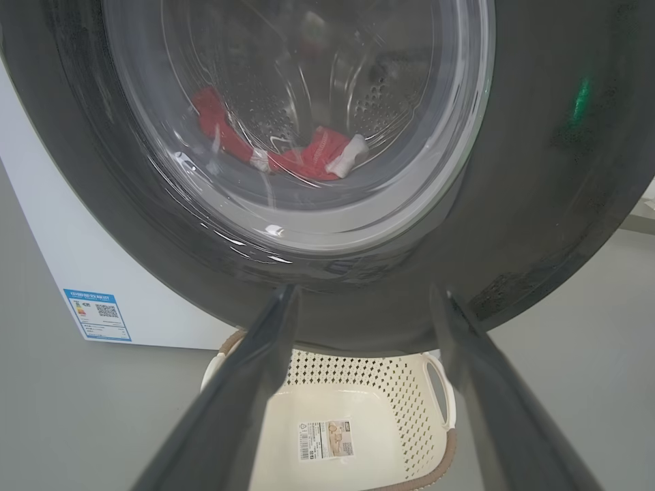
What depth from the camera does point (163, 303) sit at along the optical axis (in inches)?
19.41

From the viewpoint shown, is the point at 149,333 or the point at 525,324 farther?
the point at 525,324

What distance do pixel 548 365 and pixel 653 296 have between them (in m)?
0.57

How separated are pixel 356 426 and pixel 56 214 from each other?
0.48 meters

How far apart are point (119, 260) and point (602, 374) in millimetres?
899

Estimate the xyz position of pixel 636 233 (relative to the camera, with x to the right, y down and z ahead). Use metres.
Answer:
(1.216, -0.045, 1.158)

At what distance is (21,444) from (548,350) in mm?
899

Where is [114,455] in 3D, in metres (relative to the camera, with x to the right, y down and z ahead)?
(-0.274, 0.273, 0.453)

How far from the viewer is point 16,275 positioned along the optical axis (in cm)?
66.1

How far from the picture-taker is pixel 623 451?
0.51 m

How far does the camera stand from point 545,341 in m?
0.69

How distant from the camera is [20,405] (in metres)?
0.49

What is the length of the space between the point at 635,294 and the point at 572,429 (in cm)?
59.7

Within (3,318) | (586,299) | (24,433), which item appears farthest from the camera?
(586,299)

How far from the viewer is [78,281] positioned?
18.34 inches

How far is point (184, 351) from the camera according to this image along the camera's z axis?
58.1cm

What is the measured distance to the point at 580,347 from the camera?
2.250 feet

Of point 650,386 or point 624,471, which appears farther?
point 650,386

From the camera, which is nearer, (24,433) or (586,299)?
(24,433)

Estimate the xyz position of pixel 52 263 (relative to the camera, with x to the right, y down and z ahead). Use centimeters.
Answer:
(-34.4, 2.3, 44.6)

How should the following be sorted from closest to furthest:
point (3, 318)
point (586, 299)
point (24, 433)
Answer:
1. point (24, 433)
2. point (3, 318)
3. point (586, 299)

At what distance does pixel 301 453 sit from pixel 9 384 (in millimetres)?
434

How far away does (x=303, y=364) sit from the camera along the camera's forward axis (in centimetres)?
52.7
